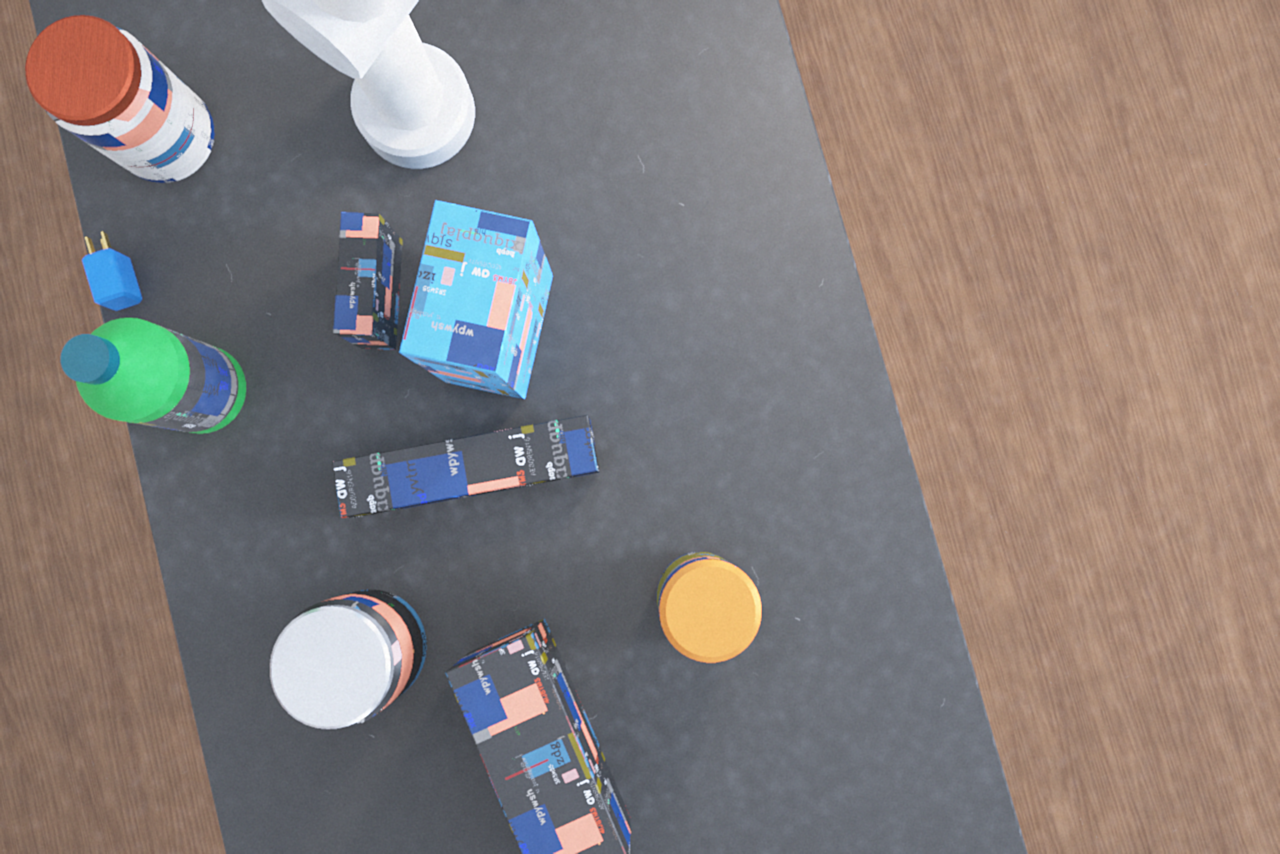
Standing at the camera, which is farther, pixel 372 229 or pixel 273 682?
pixel 372 229

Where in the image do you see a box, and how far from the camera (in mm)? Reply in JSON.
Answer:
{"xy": [465, 467], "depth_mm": 736}

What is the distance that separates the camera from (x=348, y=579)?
2.524 feet

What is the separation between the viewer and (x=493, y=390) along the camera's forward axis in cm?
76.1

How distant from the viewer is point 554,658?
0.726m

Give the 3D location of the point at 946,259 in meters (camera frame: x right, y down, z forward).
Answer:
(0.433, -0.236, 1.416)

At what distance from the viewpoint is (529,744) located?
0.668 m

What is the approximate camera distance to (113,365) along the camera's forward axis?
62.2cm

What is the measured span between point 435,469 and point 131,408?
20.4cm

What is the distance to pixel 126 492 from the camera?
1.390 m

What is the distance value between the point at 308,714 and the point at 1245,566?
1277mm

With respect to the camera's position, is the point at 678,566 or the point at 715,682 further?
the point at 715,682

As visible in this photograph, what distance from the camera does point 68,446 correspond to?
1.395 m

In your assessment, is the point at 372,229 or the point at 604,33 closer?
the point at 372,229

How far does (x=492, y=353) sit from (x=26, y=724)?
1139 millimetres

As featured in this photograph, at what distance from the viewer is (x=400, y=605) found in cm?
74.1

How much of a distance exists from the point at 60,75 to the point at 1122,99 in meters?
1.341

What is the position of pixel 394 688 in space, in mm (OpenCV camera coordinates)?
(-166, 177, 678)
